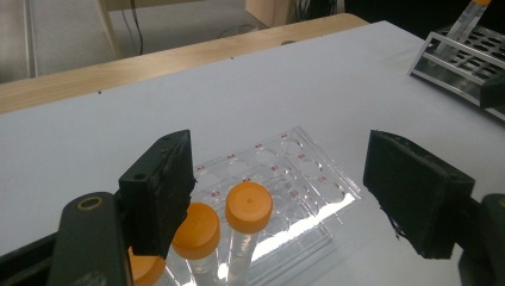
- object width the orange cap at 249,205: 2.0 centimeters
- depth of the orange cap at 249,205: 11.2 centimeters
